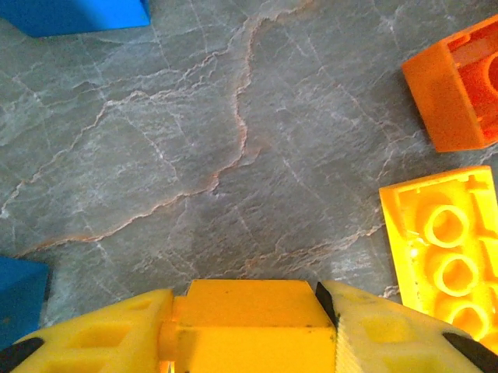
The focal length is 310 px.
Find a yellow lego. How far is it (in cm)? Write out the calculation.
Position in the image: (232, 325)
Opposite edges: (52, 326), (453, 326)
Span in the image = 453 - 52 = 401 px
Actual span: about 8.7 cm
Depth = focal length * actual span / span in the image = 310 * 8.7 / 401 = 6.7 cm
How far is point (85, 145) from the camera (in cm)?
9.9
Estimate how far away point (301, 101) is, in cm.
10.2
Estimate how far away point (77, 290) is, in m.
0.10
